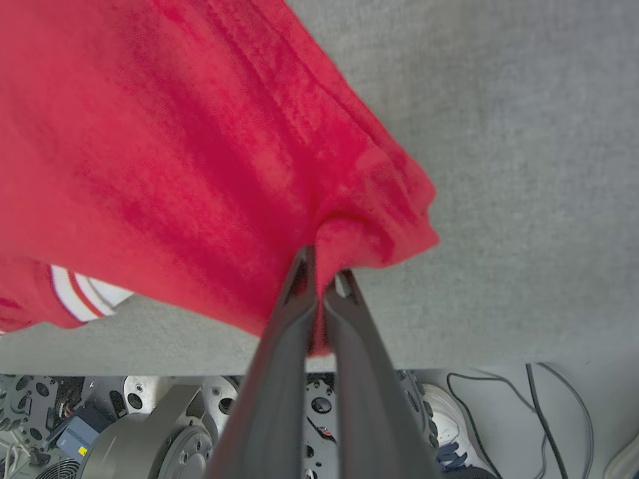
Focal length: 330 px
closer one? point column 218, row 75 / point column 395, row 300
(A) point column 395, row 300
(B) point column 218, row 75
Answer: B
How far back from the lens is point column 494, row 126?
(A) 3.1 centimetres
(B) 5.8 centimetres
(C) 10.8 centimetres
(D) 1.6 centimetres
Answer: C
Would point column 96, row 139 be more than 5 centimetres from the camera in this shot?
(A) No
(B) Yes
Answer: B
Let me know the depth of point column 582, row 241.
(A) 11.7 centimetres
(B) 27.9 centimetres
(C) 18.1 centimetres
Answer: A
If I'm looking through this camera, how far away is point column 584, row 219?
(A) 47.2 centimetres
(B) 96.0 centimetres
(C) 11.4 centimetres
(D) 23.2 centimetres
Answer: C
